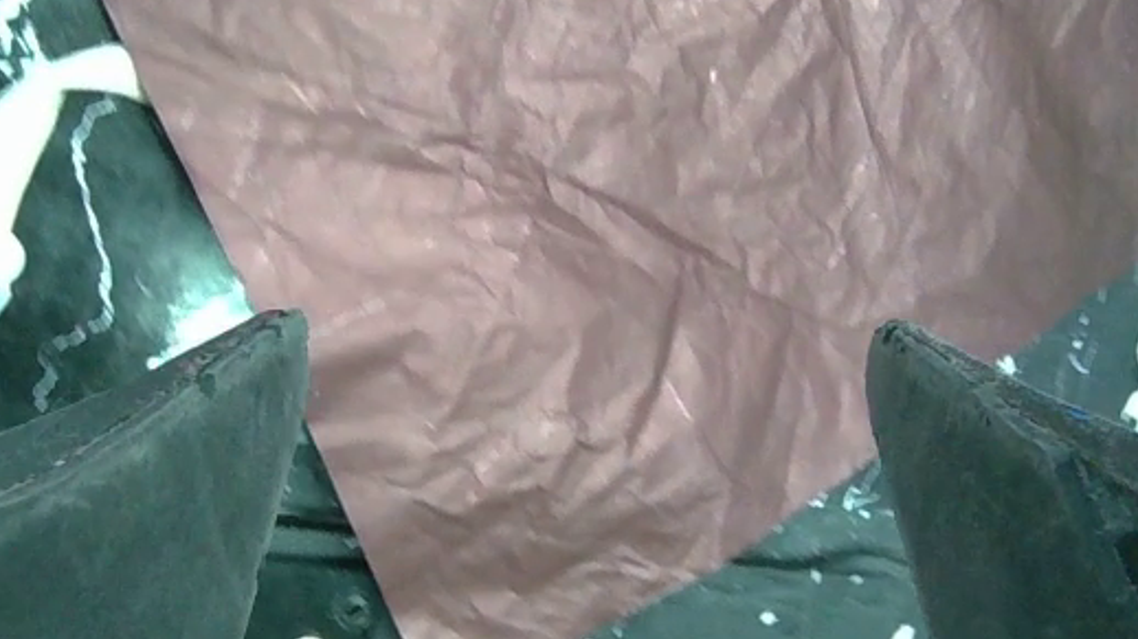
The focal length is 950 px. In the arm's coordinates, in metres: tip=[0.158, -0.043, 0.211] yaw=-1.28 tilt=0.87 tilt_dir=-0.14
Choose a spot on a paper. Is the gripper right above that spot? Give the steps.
Paper: pixel (715, 20)
Going straight down, the gripper lands at: (332, 216)
Gap right in the image ≈ 0.153 m
Gap up in the image ≈ 0.072 m
Image right, in the arm's axes = (cos(yaw), sin(yaw)) = (cos(-1.28), sin(-1.28)) = (0.287, -0.958)
Image up, in the arm's axes = (-sin(yaw), cos(yaw)) = (0.958, 0.287)
Move = gap right × image right + gap up × image up = 0.153 × (0.287, -0.958) + 0.072 × (0.958, 0.287) = (0.113, -0.126) m
Goal = tip + move = (0.158, -0.043) + (0.113, -0.126) = (0.271, -0.169) m
Distance to move = √(0.113² + (-0.126)²) = 0.169 m
Lined up (within 0.02 m)? 0.169 ≥ 0.02, so no
